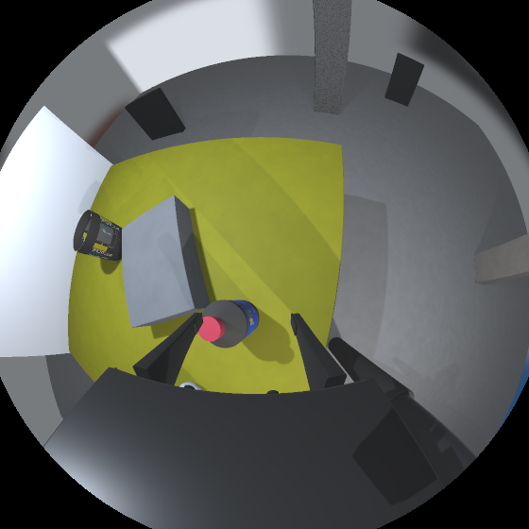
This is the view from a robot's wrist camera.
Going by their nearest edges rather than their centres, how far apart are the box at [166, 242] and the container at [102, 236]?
approximately 0.047 meters
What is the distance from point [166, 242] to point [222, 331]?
approximately 0.220 meters
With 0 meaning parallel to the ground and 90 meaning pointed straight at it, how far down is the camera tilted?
approximately 76°
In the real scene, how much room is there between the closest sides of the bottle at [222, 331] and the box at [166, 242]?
approximately 0.032 meters
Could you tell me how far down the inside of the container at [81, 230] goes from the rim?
approximately 0.144 meters
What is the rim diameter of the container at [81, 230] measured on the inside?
approximately 0.112 meters
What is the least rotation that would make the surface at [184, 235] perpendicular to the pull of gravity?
approximately 90°
